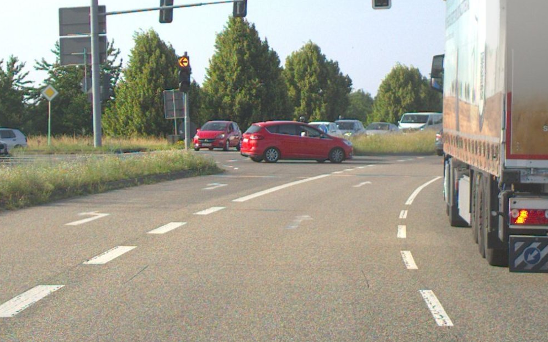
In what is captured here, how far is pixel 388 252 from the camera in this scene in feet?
77.7

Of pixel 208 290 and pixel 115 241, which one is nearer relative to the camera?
pixel 208 290

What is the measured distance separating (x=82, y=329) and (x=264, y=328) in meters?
1.40

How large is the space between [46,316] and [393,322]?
278 centimetres

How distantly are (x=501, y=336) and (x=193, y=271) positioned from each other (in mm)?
6373

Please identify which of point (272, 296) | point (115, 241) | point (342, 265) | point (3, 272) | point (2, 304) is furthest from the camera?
point (115, 241)

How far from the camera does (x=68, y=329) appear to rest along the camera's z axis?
14.2 meters

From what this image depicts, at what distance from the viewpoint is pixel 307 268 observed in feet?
67.6

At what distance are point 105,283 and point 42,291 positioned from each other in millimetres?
1050

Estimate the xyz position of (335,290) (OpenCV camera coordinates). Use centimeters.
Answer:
(59, 114, 1805)

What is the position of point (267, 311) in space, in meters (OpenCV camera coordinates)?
(-0.05, 1.17, 15.74)

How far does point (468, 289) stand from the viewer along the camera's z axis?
60.0 ft

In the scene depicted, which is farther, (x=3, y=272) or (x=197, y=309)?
(x=3, y=272)

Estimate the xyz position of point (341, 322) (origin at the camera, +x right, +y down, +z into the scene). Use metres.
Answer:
(0.54, 1.20, 15.07)

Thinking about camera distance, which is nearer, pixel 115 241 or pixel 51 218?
pixel 115 241

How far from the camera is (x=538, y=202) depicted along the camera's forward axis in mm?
18630

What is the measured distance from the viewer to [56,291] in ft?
56.8

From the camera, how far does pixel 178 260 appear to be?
71.7ft

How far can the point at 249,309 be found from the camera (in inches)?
630

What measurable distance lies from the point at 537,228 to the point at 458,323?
4.12 m

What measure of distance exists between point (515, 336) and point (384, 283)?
4.67m

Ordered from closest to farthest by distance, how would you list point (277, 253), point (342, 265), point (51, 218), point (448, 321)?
point (448, 321) → point (342, 265) → point (277, 253) → point (51, 218)

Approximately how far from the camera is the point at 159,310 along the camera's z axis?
15954 millimetres
